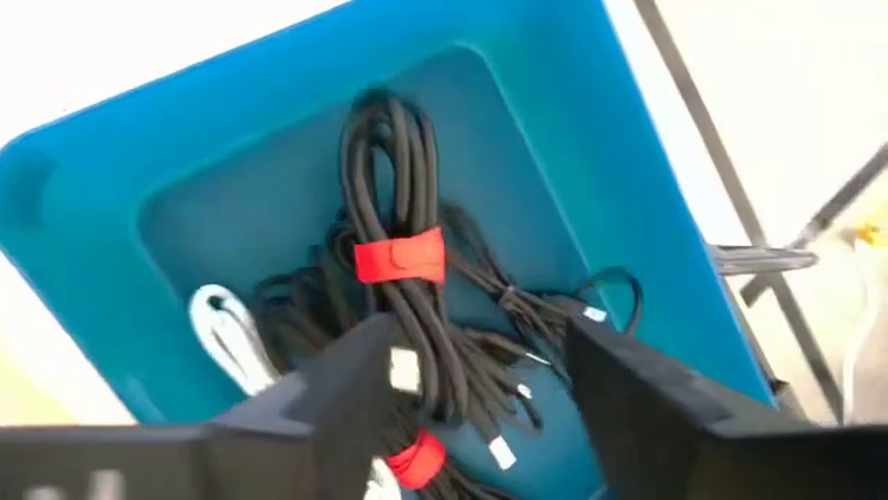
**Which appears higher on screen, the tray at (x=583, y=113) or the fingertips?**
the tray at (x=583, y=113)

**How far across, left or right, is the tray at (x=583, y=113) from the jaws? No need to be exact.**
right 0.05 metres

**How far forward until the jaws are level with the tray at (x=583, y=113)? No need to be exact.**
~0.10 metres

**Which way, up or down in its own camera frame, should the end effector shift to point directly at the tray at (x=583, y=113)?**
up

